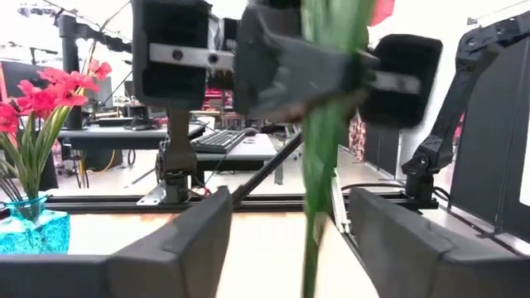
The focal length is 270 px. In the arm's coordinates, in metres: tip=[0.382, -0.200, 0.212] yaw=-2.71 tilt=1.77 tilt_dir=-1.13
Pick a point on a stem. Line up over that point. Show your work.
Stem: at (319, 166)
Spot straight below the gripper: (292, 198)
Offset right in the image ≈ 0.010 m
Offset up in the image ≈ 0.000 m
Image right, in the arm's axes = (cos(yaw), sin(yaw)) = (cos(-2.71), sin(-2.71)) = (-0.908, -0.418)
Image up, in the arm's axes = (-sin(yaw), cos(yaw)) = (0.418, -0.908)
Move = offset right × image right + offset up × image up = 0.010 × (-0.908, -0.418) + 0.000 × (0.418, -0.908) = (-0.009, -0.004) m
Target = tip + move = (0.382, -0.200) + (-0.009, -0.004) = (0.373, -0.204) m
Length of the move = √((-0.009)² + (-0.004)²) = 0.010 m
Already lined up (within 0.02 m)? 0.010 < 0.02, so yes
